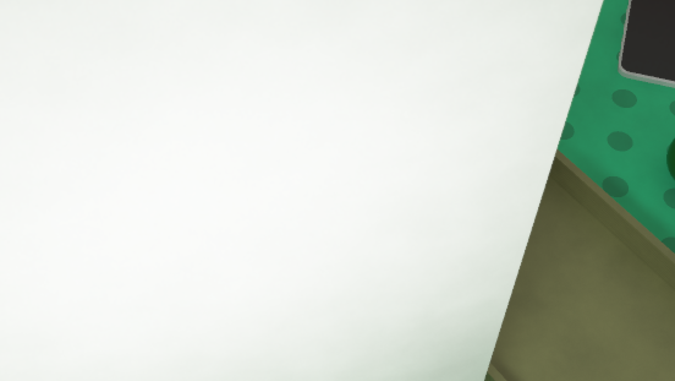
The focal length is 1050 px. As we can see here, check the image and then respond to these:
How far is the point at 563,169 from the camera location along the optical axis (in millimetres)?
918

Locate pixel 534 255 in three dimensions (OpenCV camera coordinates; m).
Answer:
(0.164, 0.054, 0.894)

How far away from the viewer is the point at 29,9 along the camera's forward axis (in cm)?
28.1

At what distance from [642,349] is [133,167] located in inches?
23.54

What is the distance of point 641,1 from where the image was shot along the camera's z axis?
3.482 ft

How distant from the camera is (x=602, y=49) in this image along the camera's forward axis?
1.034 meters

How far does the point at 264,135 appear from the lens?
14.10 inches

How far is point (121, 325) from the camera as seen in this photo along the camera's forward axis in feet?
1.411

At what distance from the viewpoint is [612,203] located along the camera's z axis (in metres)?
0.890

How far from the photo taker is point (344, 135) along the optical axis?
0.372 meters

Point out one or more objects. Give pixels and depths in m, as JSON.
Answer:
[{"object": "phone", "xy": [667, 26], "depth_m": 1.043}]

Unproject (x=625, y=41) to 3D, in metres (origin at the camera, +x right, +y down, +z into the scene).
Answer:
(0.276, -0.144, 1.030)
